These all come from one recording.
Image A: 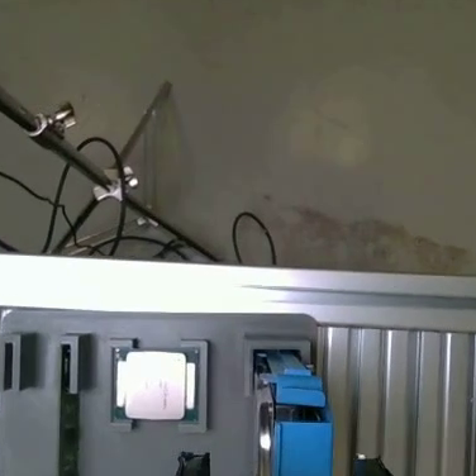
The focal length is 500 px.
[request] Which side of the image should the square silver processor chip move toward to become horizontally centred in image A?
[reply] Right.
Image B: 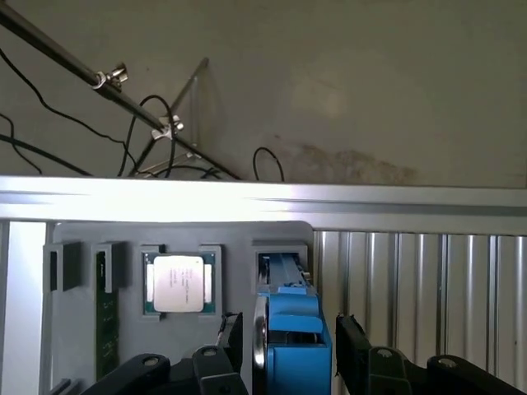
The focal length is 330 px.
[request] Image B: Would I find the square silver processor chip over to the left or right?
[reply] Left.
